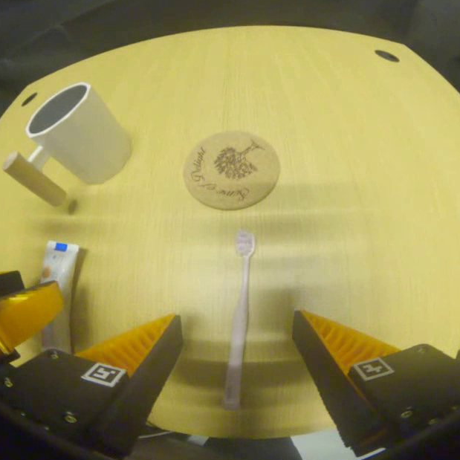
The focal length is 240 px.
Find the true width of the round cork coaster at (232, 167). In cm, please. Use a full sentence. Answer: A gripper closing on the round cork coaster at (232, 167) needs an opening of about 9.6 centimetres.
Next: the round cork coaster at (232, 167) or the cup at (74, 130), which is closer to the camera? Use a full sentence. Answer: Of the round cork coaster at (232, 167) and the cup at (74, 130), the camera is closer to the cup.
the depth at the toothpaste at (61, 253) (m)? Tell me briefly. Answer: The toothpaste at (61, 253) sits 0.198 metres from the camera.
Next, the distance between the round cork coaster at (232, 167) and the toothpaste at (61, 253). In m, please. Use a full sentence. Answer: The straight-line distance between the round cork coaster at (232, 167) and the toothpaste at (61, 253) is 0.210 metres.
